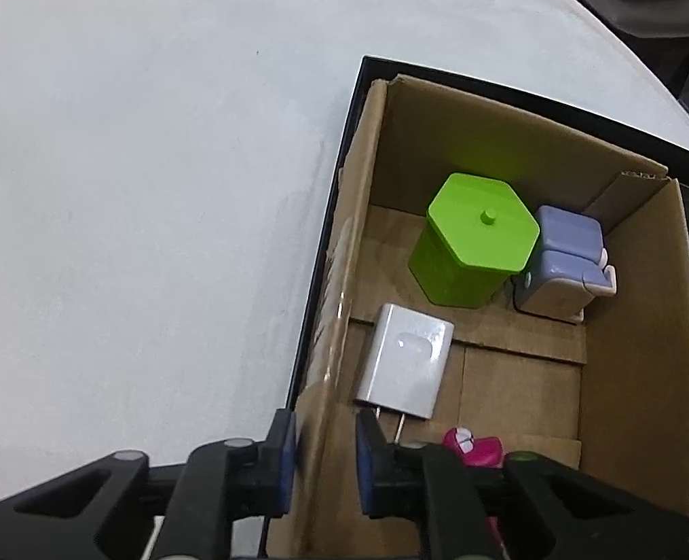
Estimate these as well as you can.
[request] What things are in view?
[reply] A black gripper, a cardboard box, a green hexagonal container, a purple toy, a white charger and a pink object on a white surface.
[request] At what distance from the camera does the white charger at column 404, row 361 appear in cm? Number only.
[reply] 21.8
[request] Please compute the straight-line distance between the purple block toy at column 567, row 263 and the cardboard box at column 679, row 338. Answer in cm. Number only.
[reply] 6.7
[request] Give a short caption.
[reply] Gripper over a box of small objects
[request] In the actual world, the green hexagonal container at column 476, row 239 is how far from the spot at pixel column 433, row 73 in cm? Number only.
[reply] 13.1
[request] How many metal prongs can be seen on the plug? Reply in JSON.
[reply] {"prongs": 2}
